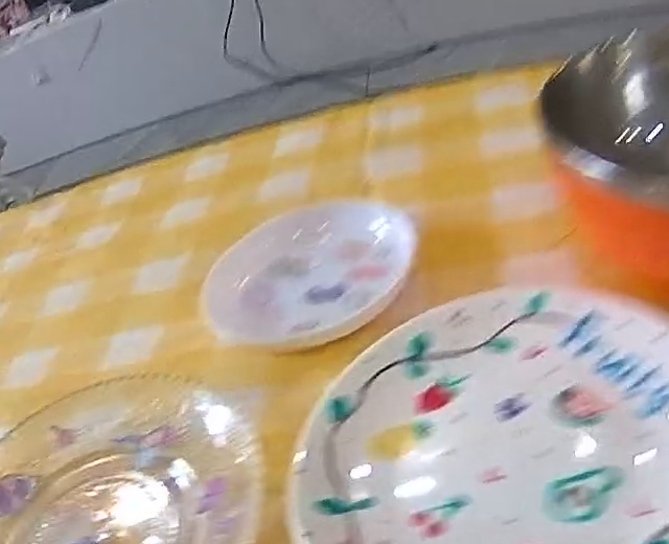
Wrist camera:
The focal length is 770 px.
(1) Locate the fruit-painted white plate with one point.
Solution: (525, 463)
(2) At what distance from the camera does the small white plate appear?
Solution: 34.1 centimeters.
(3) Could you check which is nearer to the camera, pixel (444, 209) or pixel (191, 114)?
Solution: Pixel (444, 209).
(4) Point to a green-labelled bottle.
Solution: No green-labelled bottle in this image.
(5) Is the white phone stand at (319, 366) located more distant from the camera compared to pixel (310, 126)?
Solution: Not in this picture.
